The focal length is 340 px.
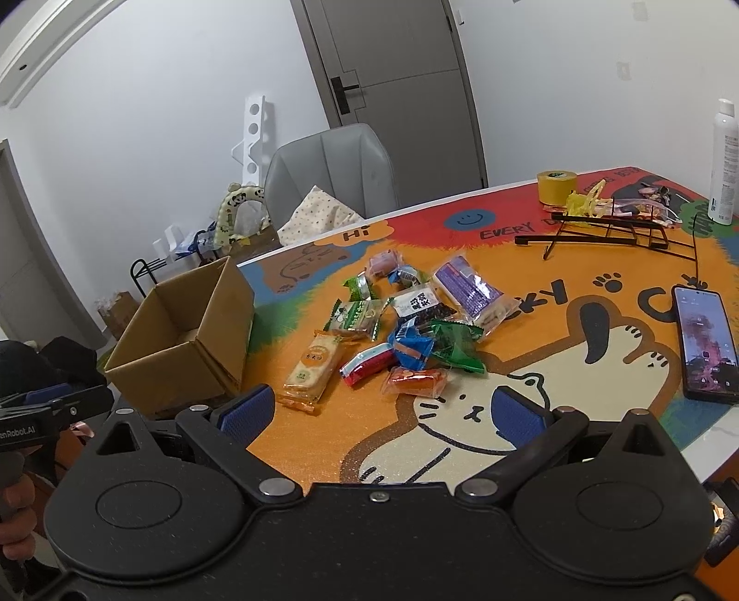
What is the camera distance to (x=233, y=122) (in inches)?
66.55

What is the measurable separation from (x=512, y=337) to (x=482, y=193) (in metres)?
0.434

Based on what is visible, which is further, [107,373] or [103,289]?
[103,289]

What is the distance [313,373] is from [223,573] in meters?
0.310

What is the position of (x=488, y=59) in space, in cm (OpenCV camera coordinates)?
(53.5, -120.6, 132.5)

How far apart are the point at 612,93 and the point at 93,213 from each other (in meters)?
2.969

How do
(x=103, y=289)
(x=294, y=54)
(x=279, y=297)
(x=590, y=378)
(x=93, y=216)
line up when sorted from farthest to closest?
(x=103, y=289) → (x=93, y=216) → (x=294, y=54) → (x=279, y=297) → (x=590, y=378)

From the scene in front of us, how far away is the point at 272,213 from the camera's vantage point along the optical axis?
1.129m

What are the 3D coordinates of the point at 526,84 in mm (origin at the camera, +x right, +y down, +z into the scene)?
(598, -896, 1105)

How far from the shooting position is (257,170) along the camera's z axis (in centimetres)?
175.5

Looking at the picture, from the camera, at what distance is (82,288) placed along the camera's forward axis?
204.7cm

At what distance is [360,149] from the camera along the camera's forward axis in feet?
3.553

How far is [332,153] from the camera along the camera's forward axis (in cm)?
112.2

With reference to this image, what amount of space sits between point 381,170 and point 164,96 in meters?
1.621

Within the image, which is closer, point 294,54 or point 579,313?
point 579,313

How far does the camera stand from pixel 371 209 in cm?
114.0

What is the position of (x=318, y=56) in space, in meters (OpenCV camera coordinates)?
(-0.338, -1.383, 1.538)

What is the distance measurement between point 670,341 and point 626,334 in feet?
0.179

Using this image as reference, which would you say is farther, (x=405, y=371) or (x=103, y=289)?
(x=103, y=289)

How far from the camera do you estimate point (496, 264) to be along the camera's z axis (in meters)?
0.452

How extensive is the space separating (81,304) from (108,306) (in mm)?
381

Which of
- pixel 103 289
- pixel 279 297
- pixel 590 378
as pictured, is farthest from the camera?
pixel 103 289

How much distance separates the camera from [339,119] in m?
1.764
